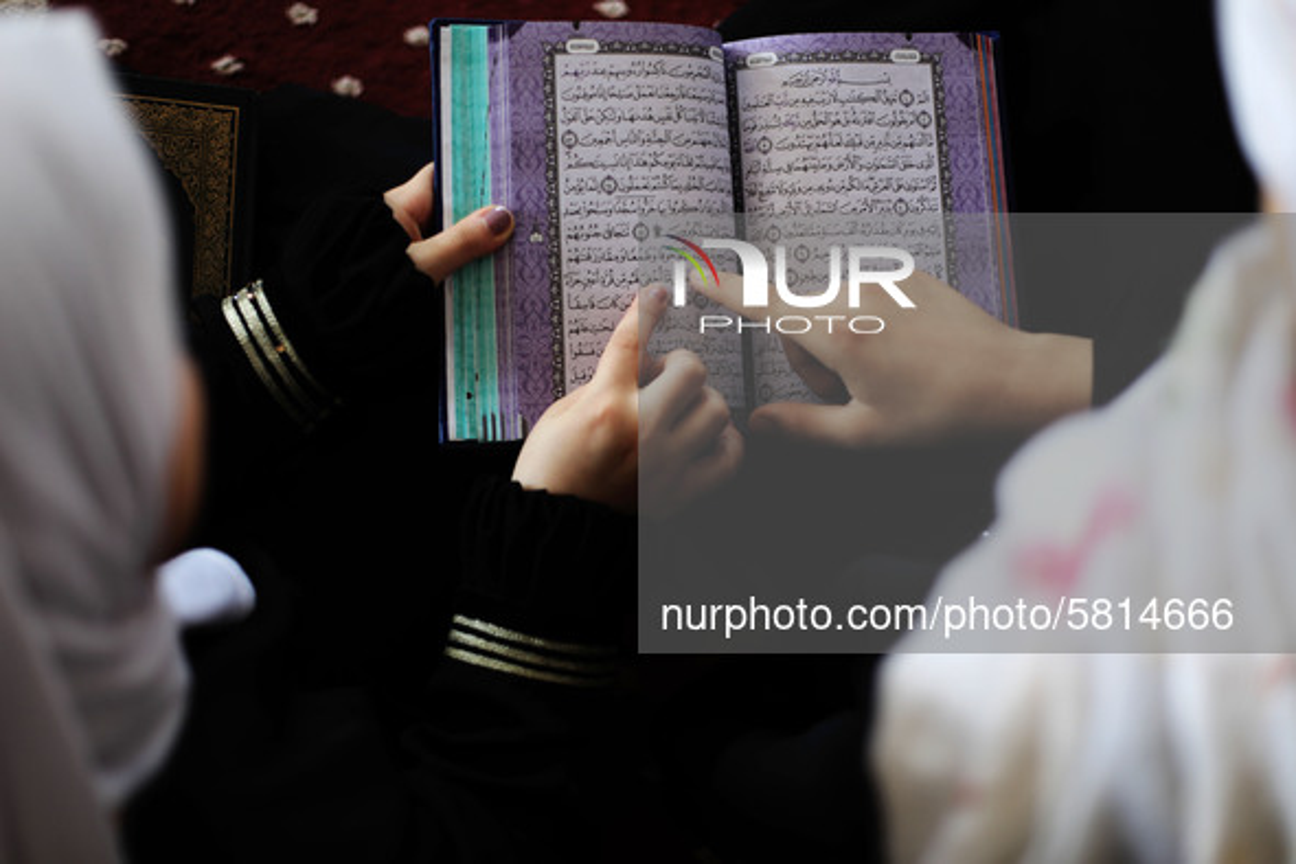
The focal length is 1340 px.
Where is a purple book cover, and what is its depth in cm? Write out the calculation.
Position in the image: (689, 49)
Edge pixels: (439, 163), (983, 106)
Span in the image = sqrt((983 - 439)^2 + (163 - 106)^2) = 547 px
Physical span: about 27.1 cm
Distance from the camera = focal length * physical span / span in the image = 1340 * 27.1 / 547 = 66.4 cm
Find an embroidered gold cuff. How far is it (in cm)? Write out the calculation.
Position in the image: (529, 654)
Edge pixels: (450, 637), (615, 672)
Span in the image = sqrt((615 - 450)^2 + (672 - 637)^2) = 169 px
Physical span: about 7.3 cm
Distance from the camera = focal length * physical span / span in the image = 1340 * 7.3 / 169 = 57.9 cm
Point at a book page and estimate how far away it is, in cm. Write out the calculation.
Position in the image: (867, 161)
Edge pixels: (805, 398), (871, 33)
Span in the image = sqrt((871 - 805)^2 + (398 - 33)^2) = 371 px
Physical span: about 18.7 cm
Distance from the camera = focal length * physical span / span in the image = 1340 * 18.7 / 371 = 67.5 cm
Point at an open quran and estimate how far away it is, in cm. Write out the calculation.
Position in the image: (687, 180)
Edge pixels: (441, 220), (994, 123)
Span in the image = sqrt((994 - 441)^2 + (220 - 123)^2) = 561 px
Physical span: about 27.9 cm
Distance from the camera = focal length * physical span / span in the image = 1340 * 27.9 / 561 = 66.6 cm
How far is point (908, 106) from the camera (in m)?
0.685
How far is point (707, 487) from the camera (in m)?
0.648
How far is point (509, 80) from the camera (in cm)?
66.7
